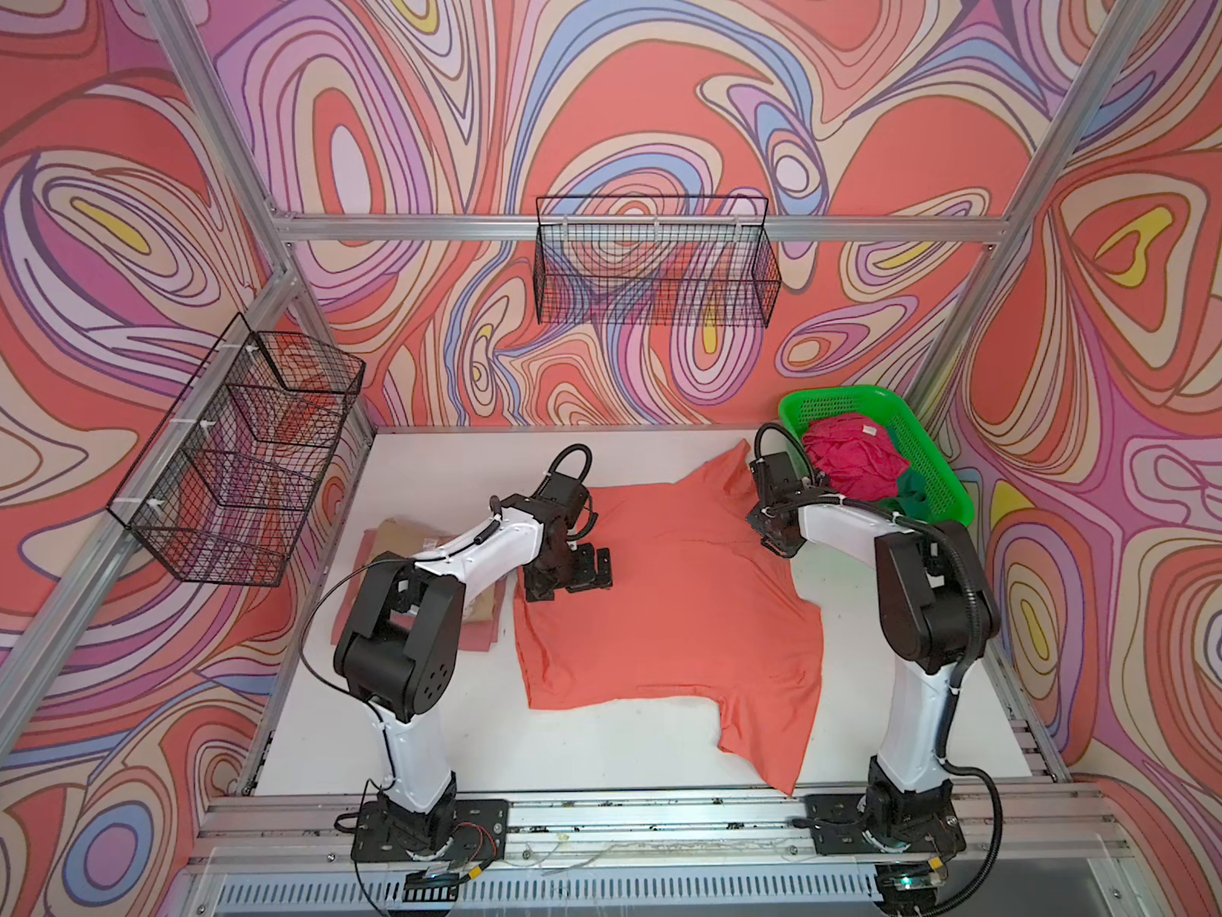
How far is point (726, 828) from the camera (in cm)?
76.0
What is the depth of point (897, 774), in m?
0.645
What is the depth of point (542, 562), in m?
0.780
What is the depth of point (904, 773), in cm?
62.9
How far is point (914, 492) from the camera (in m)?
1.068
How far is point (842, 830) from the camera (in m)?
0.741
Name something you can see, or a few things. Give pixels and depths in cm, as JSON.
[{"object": "aluminium front rail", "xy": [1001, 824], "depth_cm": 70.6}]
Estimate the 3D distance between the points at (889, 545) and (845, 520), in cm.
11.2
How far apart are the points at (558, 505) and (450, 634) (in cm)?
29.0
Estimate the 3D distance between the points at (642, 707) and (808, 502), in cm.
39.7
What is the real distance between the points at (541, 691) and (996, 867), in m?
0.632
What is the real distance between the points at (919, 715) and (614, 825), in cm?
42.3
